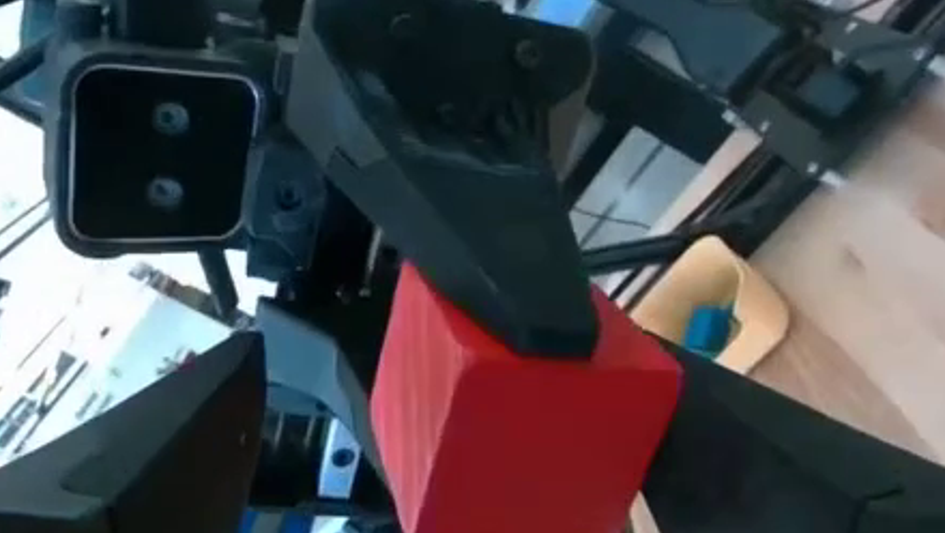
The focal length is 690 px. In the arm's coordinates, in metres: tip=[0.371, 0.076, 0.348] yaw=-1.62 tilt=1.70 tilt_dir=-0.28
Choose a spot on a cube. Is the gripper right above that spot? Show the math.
Cube: pixel (518, 422)
Where the gripper would land: (442, 364)
Gap right in the image ~ 0.003 m
Gap up in the image ~ -0.026 m
Image right, in the arm's axes = (cos(yaw), sin(yaw)) = (cos(-1.62), sin(-1.62)) = (-0.049, -0.999)
Image up, in the arm's axes = (-sin(yaw), cos(yaw)) = (0.999, -0.049)
Move = gap right * image right + gap up * image up = 0.003 * (-0.049, -0.999) + (-0.026) * (0.999, -0.049) = (-0.026, -0.002) m
New position = tip + move = (0.371, 0.076) + (-0.026, -0.002) = (0.345, 0.074) m
Length of the move = sqrt((-0.026)**2 + (-0.002)**2) = 0.026 m
Lined up (within 0.02 m)? 0.026 >= 0.02, so no
